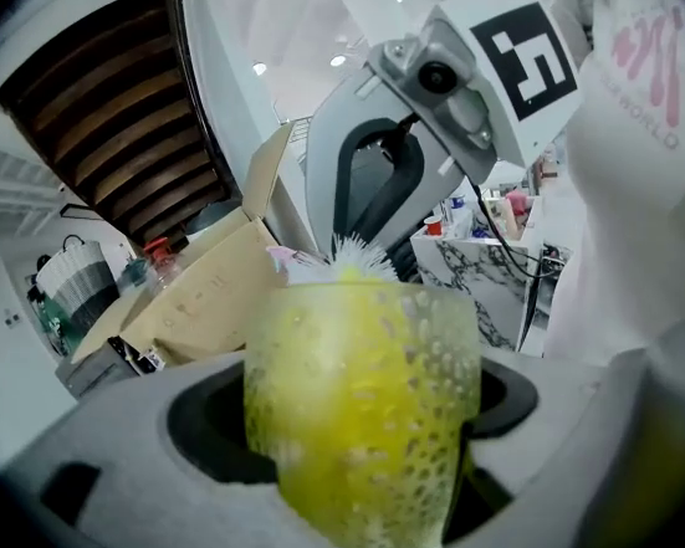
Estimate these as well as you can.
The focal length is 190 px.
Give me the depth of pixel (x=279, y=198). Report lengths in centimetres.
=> 78.5 cm
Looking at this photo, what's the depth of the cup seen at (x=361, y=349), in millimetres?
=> 62 mm
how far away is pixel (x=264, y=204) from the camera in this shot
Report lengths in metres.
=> 0.446 m
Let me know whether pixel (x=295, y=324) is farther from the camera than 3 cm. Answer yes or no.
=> Yes
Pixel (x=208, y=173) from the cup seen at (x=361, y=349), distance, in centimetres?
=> 234.4 cm
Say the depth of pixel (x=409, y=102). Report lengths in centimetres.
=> 7.3 cm
